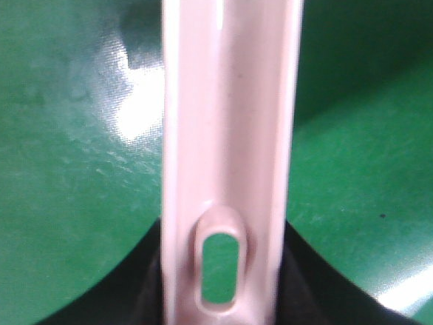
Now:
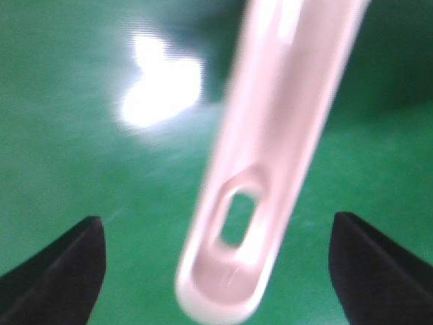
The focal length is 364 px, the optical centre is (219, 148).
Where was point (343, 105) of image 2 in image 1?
[319, 79]
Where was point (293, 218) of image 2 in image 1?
[299, 216]
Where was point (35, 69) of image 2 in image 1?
out of view
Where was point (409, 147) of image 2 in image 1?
[410, 105]
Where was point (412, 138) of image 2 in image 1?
[411, 94]
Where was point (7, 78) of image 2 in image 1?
out of view
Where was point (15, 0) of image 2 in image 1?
out of view
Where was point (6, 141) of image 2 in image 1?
out of view
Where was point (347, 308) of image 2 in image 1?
on the gripper
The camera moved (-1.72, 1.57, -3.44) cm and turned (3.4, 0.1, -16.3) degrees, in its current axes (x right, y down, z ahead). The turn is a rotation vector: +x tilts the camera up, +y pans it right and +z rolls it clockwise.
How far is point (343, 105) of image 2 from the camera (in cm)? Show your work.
Same point in image 1: (319, 79)
Lens distortion: small
Without the rotation = (319, 79) rotated by (-3.4, -0.1, 16.3) degrees = (330, 131)
Shift in y = 131 - 105 = 26 px
Pixels from centre = 131 - 148 = -17 px
Depth = (focal length * move down - pixels from centre * move ahead) / shift = (364 * 1.57 - (-17) * (-3.44)) / 26 = (571.48 - 58.48) / 26 = 513 / 26 = 19.7 cm
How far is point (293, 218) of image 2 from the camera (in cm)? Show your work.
Same point in image 1: (299, 216)
Lens distortion: small
Without the rotation = (299, 216) rotated by (-3.4, -0.1, 16.3) degrees = (274, 258)
Shift in y = 258 - 218 = 40 px
Pixels from centre = 258 - 148 = 110 px
Depth = (focal length * move down - pixels from centre * move ahead) / shift = (364 * 1.57 - 110 * (-3.44)) / 40 = (571.48 - (-378.4)) / 40 = 949.88 / 40 = 23.7 cm
